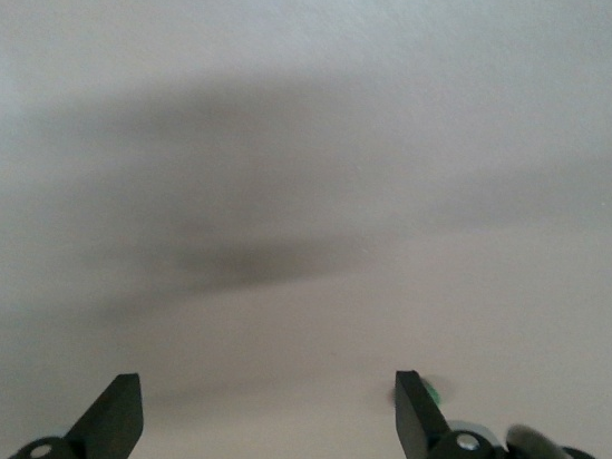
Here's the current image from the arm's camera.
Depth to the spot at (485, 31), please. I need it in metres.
0.25 m or so.
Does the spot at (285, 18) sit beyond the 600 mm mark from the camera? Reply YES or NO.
NO.
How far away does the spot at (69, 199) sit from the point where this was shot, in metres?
Depth: 0.28 m.
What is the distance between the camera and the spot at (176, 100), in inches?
Approximately 10 in.
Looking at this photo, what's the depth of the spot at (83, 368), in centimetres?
It's roughly 34 cm from the lens.
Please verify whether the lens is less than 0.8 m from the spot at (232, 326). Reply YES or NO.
YES.
